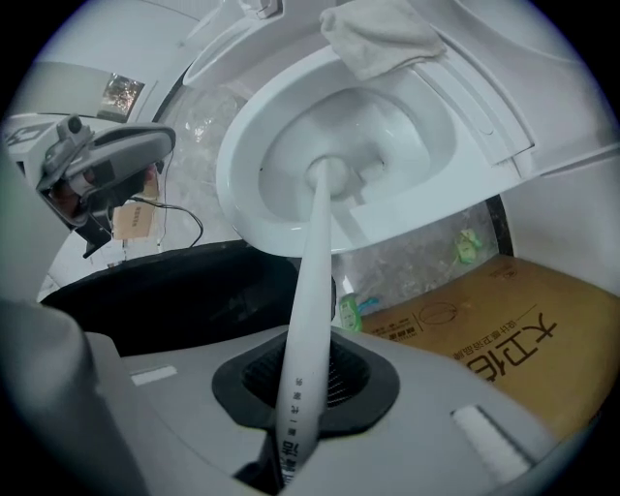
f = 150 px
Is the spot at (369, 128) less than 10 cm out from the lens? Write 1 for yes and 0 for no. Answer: 0
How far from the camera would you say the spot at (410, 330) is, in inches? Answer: 15 in.
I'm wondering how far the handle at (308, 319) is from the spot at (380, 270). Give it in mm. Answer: 575 mm.
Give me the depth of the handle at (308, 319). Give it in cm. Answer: 8 cm.
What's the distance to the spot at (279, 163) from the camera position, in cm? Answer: 32 cm.
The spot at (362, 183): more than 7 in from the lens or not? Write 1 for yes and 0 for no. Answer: 1
